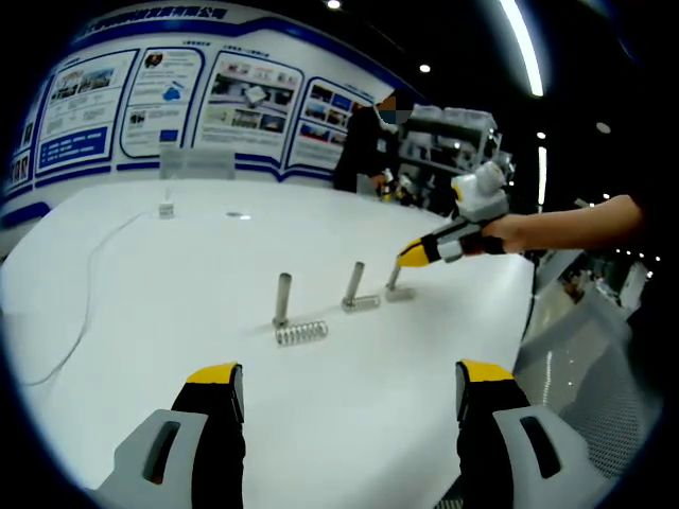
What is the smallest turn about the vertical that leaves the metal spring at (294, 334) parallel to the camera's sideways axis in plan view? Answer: 31°.
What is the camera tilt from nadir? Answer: 68°.
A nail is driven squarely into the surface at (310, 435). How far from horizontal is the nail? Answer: 90°.
